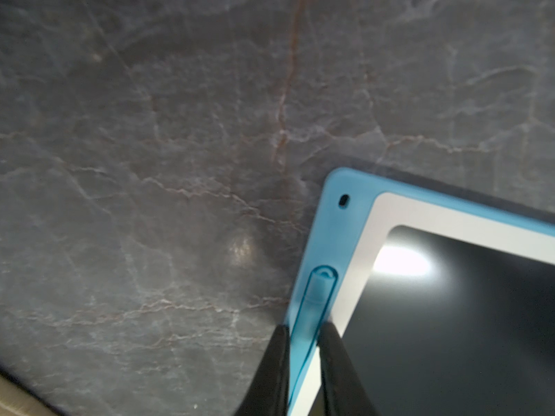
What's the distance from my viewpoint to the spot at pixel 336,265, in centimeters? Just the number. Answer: 8.0
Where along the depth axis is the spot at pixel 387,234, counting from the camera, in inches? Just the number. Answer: 2.9
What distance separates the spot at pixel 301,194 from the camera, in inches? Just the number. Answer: 3.0
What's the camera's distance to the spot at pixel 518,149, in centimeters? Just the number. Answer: 6.3
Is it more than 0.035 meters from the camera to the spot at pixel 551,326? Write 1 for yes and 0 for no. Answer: 1
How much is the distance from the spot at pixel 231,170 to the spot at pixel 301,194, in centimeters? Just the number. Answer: 2.4
